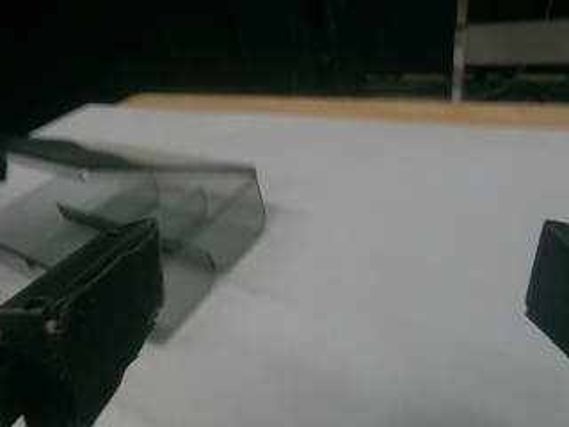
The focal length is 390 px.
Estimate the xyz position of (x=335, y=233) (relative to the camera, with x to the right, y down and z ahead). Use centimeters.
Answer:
(3.7, 1.5, 27.4)

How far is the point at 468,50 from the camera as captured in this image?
4.844 feet

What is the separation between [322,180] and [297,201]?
3.5 centimetres

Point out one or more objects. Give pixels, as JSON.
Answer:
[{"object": "box", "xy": [150, 214]}]

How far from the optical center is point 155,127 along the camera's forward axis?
516 mm

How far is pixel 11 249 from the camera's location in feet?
0.94

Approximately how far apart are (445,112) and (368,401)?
35.8 cm

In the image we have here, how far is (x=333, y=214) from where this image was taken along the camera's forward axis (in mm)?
293

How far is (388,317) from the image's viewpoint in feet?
0.69

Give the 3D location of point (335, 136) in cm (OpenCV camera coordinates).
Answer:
(5.3, -8.0, 39.6)

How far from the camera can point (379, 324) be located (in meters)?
0.21

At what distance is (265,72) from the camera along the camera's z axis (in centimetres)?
155.4

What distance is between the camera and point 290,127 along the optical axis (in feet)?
1.43

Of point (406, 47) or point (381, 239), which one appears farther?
point (406, 47)

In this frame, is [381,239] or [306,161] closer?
[381,239]

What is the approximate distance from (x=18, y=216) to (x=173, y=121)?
0.26 metres

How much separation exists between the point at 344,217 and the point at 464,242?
0.09 meters

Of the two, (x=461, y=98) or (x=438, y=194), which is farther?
(x=461, y=98)
